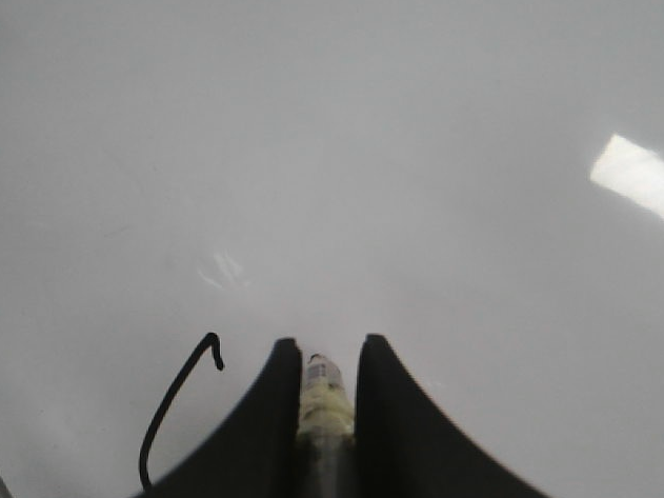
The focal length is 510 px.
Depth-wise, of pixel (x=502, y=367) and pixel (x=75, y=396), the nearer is pixel (x=502, y=367).
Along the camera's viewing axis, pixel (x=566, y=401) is 175 millimeters out.
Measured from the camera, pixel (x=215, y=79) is 229 millimeters away.
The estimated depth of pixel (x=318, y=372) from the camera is 188 millimeters.
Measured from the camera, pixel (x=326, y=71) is 212 millimeters away.
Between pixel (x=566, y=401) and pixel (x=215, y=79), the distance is 190 millimeters.
